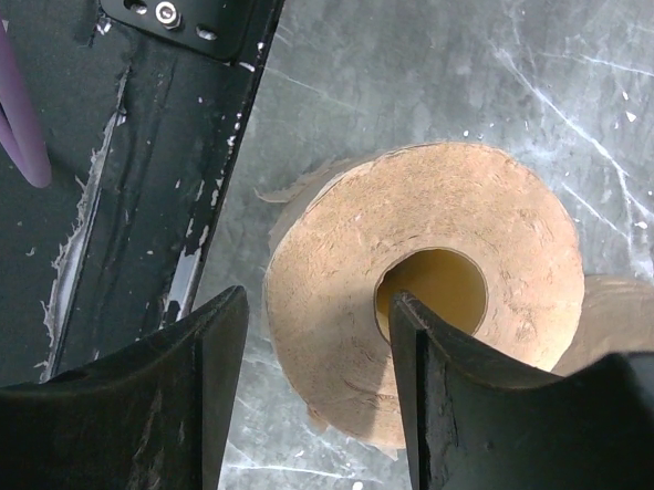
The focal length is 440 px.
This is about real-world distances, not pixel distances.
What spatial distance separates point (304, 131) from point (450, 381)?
18.5 centimetres

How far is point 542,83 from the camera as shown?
0.803 feet

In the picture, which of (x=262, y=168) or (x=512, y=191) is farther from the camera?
(x=262, y=168)

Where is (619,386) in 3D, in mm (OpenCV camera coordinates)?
(27, 13, 40)

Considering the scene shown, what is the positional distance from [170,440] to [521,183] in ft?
0.421

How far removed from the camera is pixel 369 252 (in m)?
0.145

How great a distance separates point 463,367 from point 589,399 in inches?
1.43

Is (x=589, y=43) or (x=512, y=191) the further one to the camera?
(x=589, y=43)

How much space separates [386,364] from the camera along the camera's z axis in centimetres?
15.3

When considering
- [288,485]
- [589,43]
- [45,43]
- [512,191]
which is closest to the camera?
[512,191]

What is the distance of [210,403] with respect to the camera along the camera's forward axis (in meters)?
0.100

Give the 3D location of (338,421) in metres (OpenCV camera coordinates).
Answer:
(0.004, 0.064, 0.156)

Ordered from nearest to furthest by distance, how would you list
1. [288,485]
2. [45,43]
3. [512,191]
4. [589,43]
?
[512,191]
[45,43]
[589,43]
[288,485]

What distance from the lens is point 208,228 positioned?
24.4cm

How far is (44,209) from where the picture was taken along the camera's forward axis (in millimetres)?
229

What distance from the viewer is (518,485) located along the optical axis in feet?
0.196

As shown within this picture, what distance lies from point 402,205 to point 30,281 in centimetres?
20.9

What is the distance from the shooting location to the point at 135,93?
0.225 meters

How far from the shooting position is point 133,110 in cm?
22.6

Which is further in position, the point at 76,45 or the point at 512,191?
the point at 76,45

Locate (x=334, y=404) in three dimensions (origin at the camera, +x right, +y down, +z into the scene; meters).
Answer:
(0.003, 0.057, 0.155)

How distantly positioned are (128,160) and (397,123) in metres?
0.147

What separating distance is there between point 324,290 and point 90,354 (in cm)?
17.6
